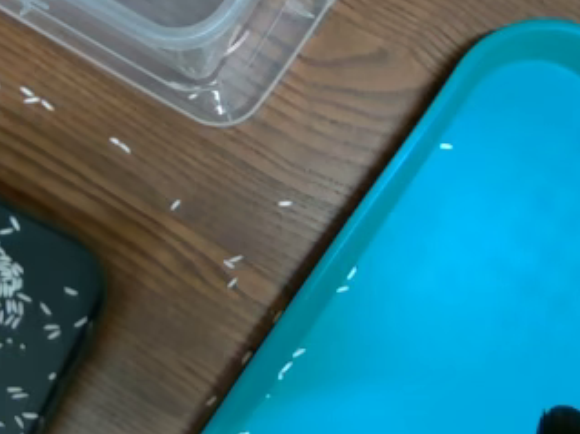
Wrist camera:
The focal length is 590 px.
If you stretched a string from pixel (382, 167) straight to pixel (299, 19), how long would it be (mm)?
80
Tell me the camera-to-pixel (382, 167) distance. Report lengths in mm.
282
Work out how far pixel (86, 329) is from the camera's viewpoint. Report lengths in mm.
266
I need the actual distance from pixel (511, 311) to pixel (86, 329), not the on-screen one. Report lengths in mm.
200
